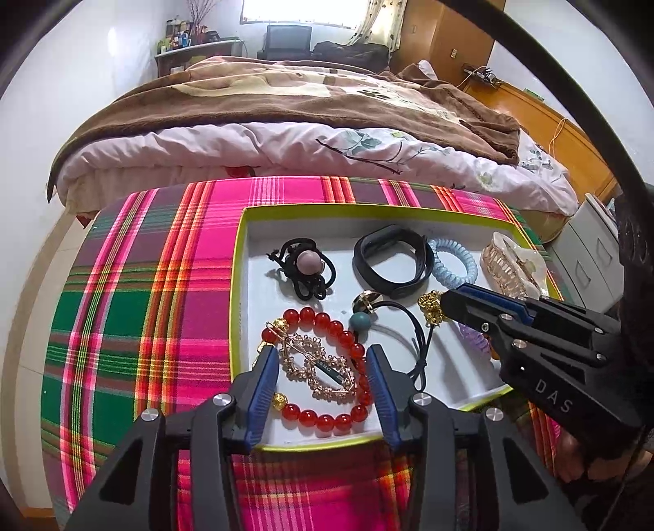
Q1. Between point <170, 431> and point <149, 150>, how far is it (centimetres)? Round it.
A1. Around 54 cm.

Q2. Let me know the depth of point <165, 137>. (in centimetres) Round it.
A2. 38 cm.

Q3. How much is the distance from point <165, 137> to point <464, 99> (centimetres)? Round it.
A3. About 156 cm, straight-line.

Q4. What's the range from the camera to point <223, 192> (centimetres)? Round it.
A4. I'd estimate 22 cm.

Q5. i need the depth for point <149, 150>
(in centimetres) Round it.
A5. I'd say 37 cm.

Q6. What's the depth to point <141, 391> (centimetres)? Round it.
A6. It's 11 cm away.

